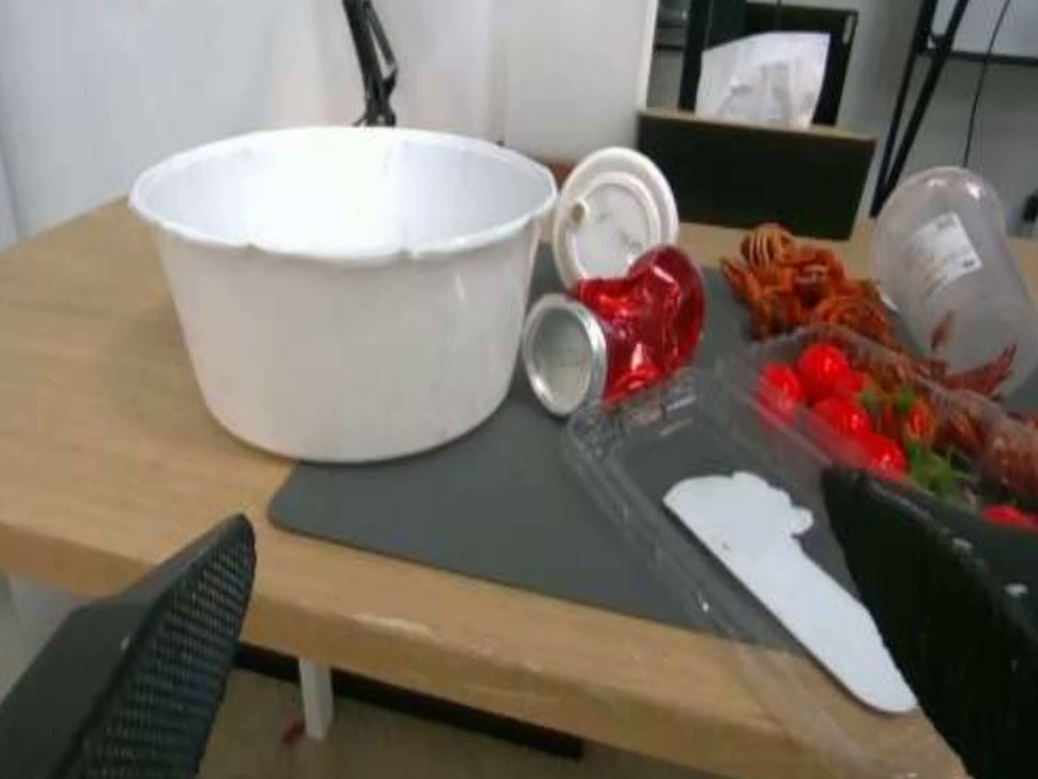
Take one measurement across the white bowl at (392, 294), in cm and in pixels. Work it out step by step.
Actual size ≈ 17.6 cm
Edge pixels: (172, 294), (526, 294)
Size in the image = 526 - 172 = 354 px
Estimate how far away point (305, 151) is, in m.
0.468
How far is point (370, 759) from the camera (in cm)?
118.9
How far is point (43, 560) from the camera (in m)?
0.316
